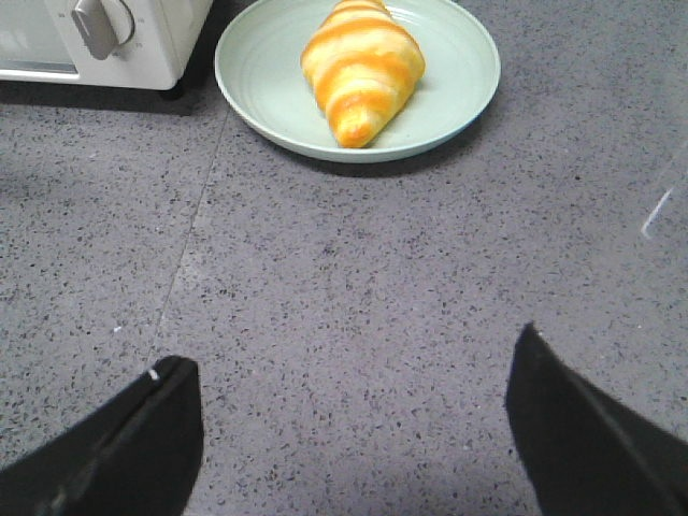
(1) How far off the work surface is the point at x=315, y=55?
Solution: It's 0.036 metres up.
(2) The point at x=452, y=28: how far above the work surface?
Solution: It's 0.018 metres up.
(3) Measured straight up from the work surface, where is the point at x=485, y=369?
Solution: Its height is 0.000 metres.
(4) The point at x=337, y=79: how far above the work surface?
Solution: It's 0.036 metres up.
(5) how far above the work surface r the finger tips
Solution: I'd estimate 0.138 metres.
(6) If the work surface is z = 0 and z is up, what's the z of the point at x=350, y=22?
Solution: It's 0.050 metres up.
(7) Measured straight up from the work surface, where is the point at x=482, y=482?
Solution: Its height is 0.000 metres.
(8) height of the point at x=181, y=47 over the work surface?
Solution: It's 0.045 metres up.
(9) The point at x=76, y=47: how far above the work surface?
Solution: Its height is 0.056 metres.
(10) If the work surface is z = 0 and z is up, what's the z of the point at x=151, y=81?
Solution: Its height is 0.033 metres.
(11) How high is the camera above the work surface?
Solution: It's 0.252 metres up.
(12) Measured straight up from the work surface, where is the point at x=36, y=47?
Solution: Its height is 0.051 metres.
